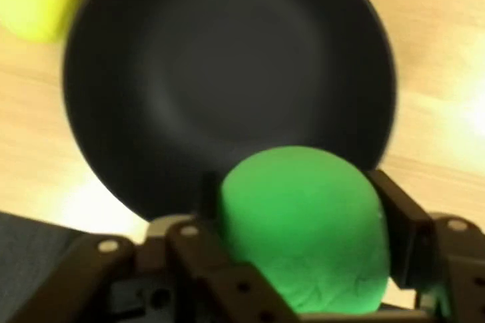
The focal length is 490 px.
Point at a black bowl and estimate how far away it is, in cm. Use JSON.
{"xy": [228, 59], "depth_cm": 31.0}
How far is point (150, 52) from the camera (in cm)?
31.5
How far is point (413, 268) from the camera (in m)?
0.130
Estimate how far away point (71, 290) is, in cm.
9.8
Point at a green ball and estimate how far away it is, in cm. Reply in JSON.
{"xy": [302, 218], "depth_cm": 13.2}
